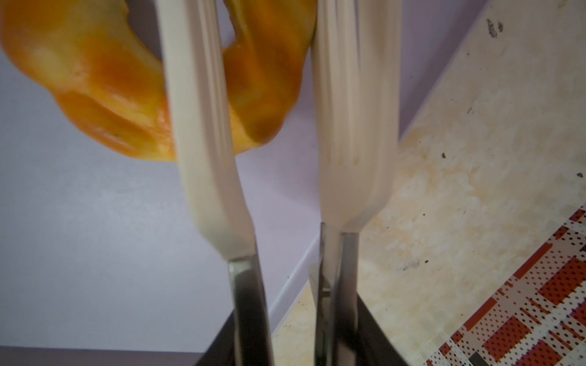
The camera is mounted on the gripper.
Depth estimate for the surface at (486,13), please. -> 0.126 meters
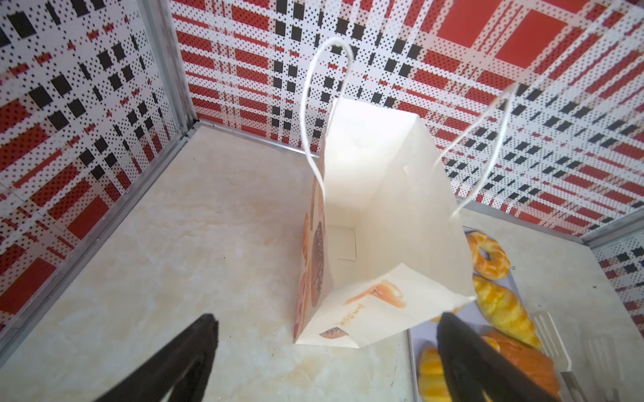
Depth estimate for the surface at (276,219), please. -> 0.461 meters
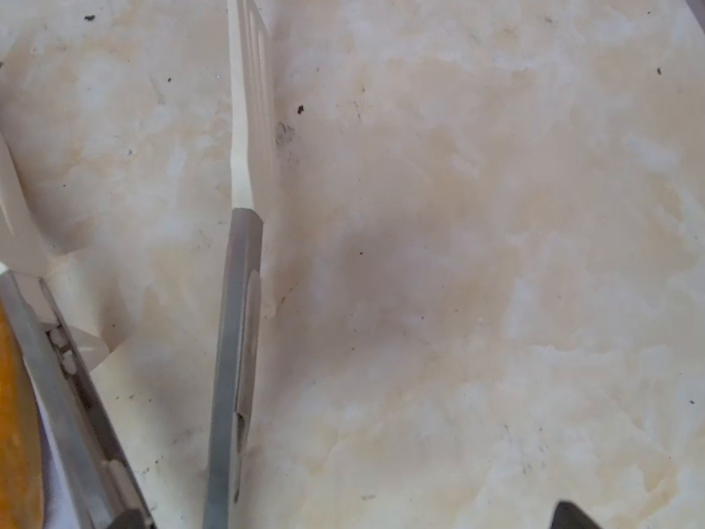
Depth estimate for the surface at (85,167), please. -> 0.203 meters
